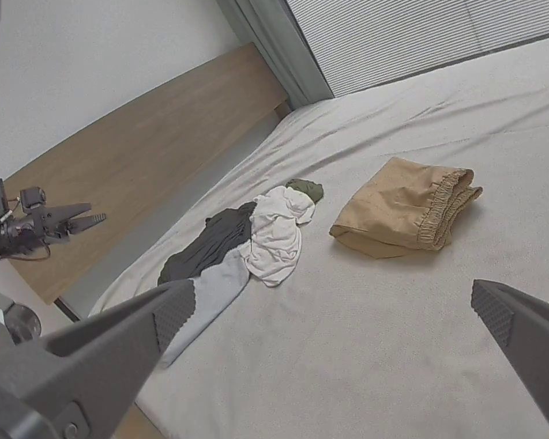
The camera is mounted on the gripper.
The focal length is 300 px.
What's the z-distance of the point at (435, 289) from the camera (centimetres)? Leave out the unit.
40.5
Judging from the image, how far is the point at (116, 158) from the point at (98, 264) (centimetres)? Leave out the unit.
38.5
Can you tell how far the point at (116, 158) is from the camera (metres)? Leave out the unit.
1.066
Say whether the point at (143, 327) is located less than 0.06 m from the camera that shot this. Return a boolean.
False
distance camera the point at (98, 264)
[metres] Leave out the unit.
1.054
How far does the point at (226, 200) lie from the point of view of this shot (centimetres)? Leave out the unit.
108.9
